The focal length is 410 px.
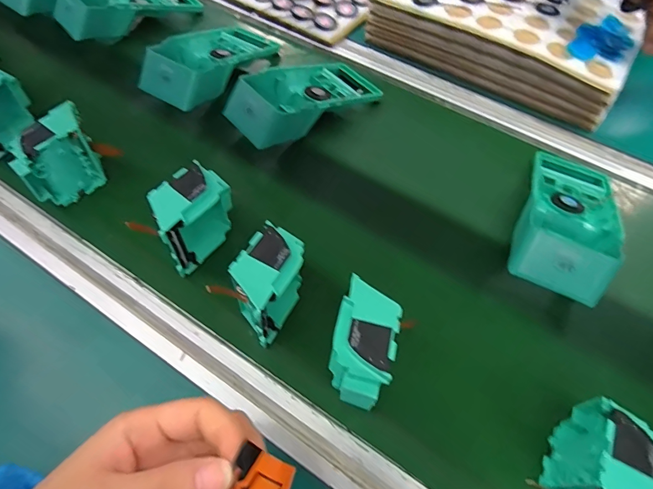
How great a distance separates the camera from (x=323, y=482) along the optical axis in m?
0.30

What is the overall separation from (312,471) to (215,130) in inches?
14.68

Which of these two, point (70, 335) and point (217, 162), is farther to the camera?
point (70, 335)

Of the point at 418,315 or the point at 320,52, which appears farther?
the point at 320,52

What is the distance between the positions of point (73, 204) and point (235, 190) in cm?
16.4

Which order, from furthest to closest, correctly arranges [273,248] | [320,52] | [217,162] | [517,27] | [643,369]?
[320,52], [517,27], [217,162], [643,369], [273,248]

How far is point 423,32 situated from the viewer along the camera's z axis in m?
0.55

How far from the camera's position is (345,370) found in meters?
0.28

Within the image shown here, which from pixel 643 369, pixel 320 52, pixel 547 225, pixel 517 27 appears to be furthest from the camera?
pixel 320 52

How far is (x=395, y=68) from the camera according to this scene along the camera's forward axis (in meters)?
0.57

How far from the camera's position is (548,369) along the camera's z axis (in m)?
0.36

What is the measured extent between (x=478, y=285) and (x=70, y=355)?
542 millimetres

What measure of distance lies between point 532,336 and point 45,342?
586 mm

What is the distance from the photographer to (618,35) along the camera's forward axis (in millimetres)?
517

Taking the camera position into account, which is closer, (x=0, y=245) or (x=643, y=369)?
(x=643, y=369)

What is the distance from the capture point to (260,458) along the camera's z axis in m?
0.17

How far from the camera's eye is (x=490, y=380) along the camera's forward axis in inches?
14.23

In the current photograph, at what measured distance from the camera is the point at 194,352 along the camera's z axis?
34.2 cm

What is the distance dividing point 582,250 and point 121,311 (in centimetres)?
40.1

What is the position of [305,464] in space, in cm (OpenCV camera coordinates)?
(-1.6, 16.1, 30.2)

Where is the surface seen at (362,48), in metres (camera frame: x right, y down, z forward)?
(0.052, -0.285, 0.603)

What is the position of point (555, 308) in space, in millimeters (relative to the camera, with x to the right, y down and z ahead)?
(217, 61, 398)

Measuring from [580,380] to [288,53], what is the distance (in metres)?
0.53
